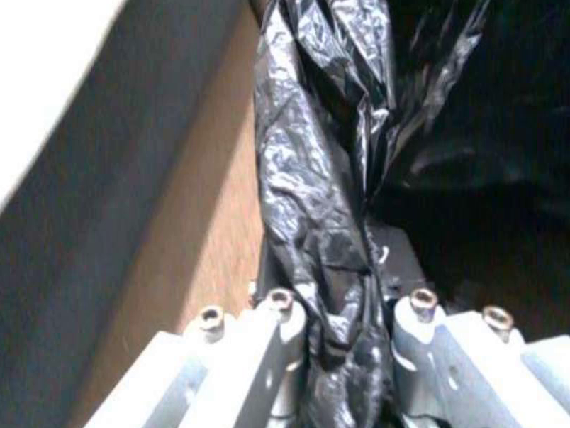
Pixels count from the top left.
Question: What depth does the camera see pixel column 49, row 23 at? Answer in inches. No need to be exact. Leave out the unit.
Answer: 9

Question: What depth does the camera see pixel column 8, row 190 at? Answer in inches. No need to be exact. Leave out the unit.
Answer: 8

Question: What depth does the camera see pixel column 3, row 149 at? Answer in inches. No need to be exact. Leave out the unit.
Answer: 8

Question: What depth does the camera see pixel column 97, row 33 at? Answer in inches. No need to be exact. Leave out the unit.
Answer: 10

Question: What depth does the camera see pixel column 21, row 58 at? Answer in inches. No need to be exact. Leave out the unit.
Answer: 8

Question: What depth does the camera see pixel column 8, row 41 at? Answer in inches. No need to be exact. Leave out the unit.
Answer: 8

